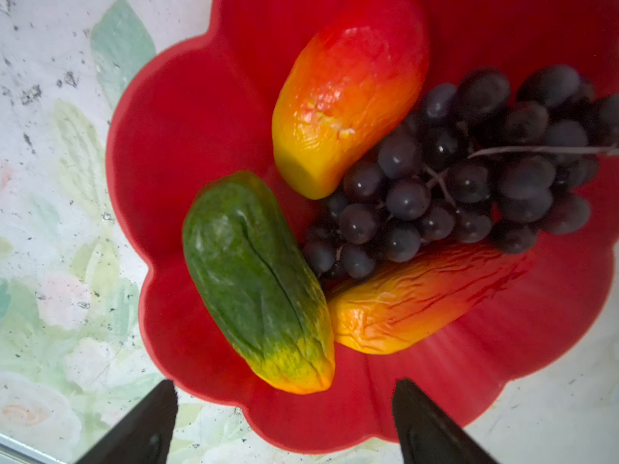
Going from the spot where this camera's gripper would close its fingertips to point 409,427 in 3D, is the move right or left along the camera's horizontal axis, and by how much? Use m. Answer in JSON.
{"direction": "right", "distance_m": 0.040}

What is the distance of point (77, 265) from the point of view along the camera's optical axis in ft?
0.485

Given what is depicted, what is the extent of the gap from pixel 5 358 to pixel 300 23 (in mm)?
262

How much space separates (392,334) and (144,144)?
0.146m

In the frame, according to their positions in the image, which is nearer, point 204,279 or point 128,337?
point 204,279

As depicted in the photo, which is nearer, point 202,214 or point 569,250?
point 202,214

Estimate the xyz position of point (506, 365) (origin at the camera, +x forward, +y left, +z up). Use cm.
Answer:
(16.5, -11.8, -7.6)

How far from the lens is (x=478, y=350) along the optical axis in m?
0.173

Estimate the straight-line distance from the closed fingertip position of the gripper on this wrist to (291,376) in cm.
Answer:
1.9

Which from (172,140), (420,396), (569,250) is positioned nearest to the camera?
(420,396)

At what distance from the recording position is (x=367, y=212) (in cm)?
12.3

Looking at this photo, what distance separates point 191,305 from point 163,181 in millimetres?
61

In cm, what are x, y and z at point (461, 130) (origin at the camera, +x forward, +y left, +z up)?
(12.8, -6.8, 4.3)

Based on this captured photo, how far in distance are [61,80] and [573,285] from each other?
28.9 centimetres

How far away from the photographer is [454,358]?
0.579 feet

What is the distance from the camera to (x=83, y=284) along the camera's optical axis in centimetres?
15.1

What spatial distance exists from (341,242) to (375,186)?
0.113 feet

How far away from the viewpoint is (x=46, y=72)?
12.1 centimetres

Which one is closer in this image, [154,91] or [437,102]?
[154,91]

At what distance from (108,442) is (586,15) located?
212 millimetres

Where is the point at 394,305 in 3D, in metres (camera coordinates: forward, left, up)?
(0.143, -0.045, -0.038)

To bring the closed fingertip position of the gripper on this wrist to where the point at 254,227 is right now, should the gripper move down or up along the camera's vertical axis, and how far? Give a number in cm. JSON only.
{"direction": "up", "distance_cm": 5.6}

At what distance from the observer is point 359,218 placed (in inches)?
4.83

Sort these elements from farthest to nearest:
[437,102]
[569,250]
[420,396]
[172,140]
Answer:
[569,250]
[437,102]
[172,140]
[420,396]

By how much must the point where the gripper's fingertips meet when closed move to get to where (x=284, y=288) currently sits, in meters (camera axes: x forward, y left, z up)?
(0.009, 0.000, 0.034)

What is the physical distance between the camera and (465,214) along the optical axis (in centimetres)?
12.8

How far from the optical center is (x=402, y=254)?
0.124 m
